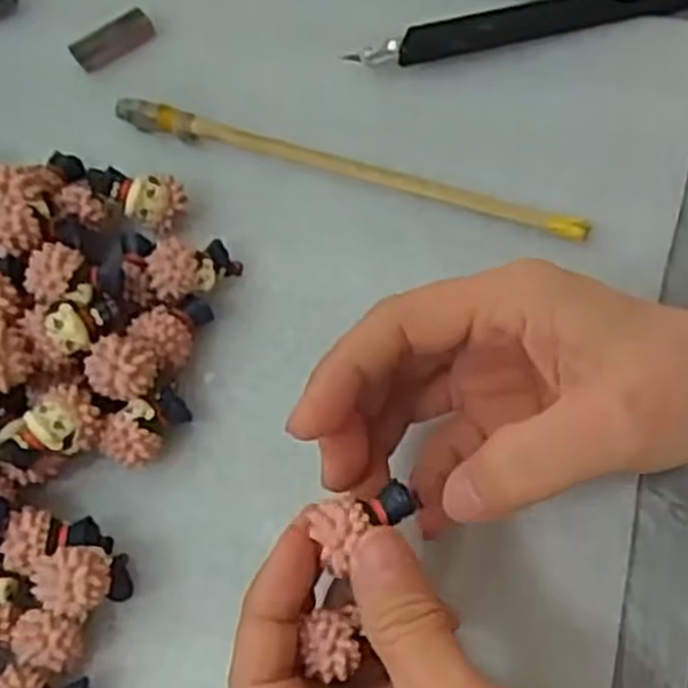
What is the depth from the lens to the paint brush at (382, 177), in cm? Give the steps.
Edge pixels: (114, 109), (592, 230)
Real size across the view ≈ 18.1 cm
Size in the image = √((592 − 114)² + (230 − 109)²) = 493 px
Focal length ≈ 910 px
Depth = focal length × real size / size in the image = 910 × 18.1 / 493 = 33.4 cm
